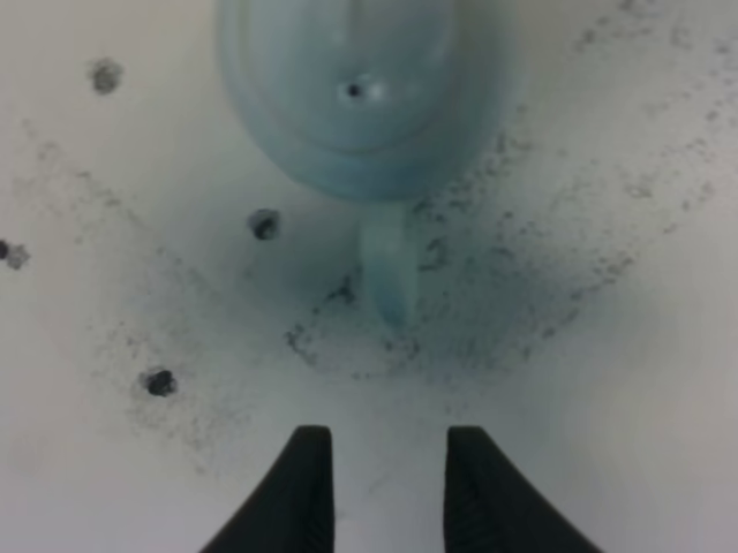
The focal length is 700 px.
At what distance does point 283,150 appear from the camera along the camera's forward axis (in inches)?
8.84

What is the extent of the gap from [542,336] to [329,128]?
3.73 inches

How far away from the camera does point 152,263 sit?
239mm

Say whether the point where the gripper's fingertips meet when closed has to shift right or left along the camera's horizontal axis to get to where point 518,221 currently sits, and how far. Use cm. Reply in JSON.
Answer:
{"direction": "right", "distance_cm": 4.1}

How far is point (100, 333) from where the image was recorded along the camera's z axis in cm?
24.6

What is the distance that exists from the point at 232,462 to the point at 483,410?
0.09 metres

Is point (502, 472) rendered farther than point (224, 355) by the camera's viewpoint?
No

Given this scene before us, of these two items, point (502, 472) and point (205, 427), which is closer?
point (502, 472)

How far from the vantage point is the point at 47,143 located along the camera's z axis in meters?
0.24

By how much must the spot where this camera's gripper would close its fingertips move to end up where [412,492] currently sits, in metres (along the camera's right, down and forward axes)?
(0.009, 0.042, 0.115)

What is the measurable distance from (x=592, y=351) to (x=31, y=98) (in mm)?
201

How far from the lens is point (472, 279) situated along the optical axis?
223 millimetres

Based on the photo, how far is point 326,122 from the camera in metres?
0.22

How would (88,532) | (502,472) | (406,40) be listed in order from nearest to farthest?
(502,472) < (406,40) < (88,532)

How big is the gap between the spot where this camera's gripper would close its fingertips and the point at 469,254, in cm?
10.9

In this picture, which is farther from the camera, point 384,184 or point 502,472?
point 384,184

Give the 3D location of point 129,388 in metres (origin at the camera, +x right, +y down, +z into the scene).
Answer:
(-0.086, 0.038, 0.248)

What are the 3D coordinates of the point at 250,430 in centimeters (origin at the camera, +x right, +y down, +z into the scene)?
(-4.3, 5.2, 24.4)

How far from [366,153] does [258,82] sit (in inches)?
1.60

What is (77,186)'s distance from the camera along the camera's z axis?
23.7 centimetres

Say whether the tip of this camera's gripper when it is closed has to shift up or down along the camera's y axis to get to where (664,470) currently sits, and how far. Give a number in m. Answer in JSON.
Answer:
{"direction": "down", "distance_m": 0.030}

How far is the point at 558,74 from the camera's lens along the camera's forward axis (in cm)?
20.8

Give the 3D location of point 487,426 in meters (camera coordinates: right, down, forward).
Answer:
(0.037, 0.048, 0.231)

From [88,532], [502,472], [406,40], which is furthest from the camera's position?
[88,532]

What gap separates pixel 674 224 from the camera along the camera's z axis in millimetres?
211

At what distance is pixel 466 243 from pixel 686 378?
0.08 metres
